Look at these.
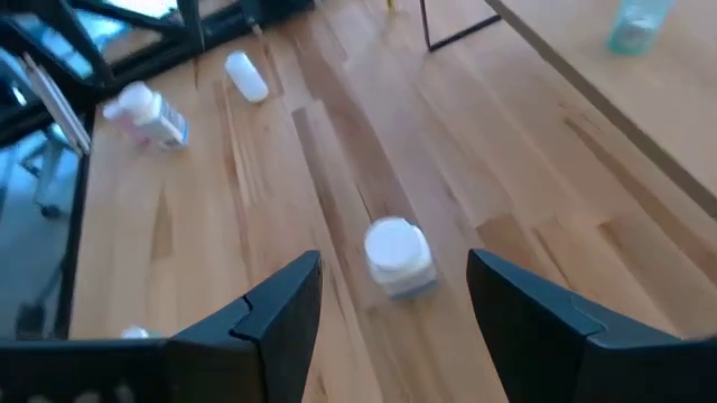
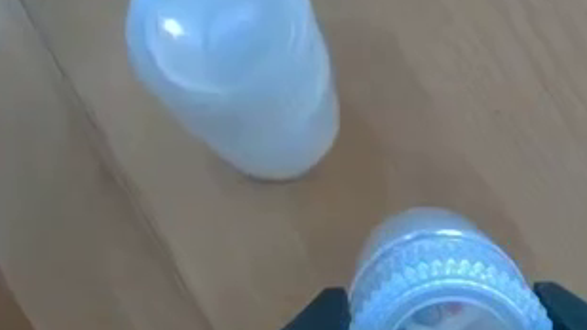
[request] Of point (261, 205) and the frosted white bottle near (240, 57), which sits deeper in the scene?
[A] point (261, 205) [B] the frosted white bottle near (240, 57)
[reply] [A] point (261, 205)
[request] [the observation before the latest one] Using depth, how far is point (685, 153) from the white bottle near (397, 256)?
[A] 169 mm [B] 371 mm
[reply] [A] 169 mm
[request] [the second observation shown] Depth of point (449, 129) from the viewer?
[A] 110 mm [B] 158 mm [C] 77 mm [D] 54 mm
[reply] [B] 158 mm
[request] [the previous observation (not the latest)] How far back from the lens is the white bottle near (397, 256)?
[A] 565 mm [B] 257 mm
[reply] [B] 257 mm
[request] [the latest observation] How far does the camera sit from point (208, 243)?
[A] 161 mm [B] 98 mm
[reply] [A] 161 mm
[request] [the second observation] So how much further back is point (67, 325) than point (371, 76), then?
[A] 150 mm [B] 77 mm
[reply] [A] 150 mm
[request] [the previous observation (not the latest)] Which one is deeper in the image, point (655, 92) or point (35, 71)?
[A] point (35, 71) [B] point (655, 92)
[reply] [A] point (35, 71)
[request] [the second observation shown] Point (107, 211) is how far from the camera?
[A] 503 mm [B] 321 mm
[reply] [B] 321 mm
